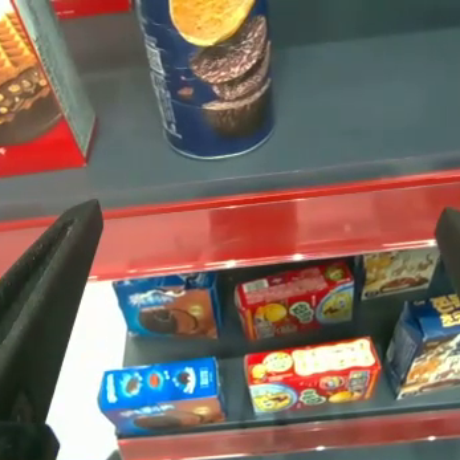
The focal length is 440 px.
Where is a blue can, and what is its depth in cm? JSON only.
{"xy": [210, 58], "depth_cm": 19.2}
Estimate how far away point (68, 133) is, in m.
0.224
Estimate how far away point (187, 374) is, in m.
0.467
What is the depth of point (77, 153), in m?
0.233
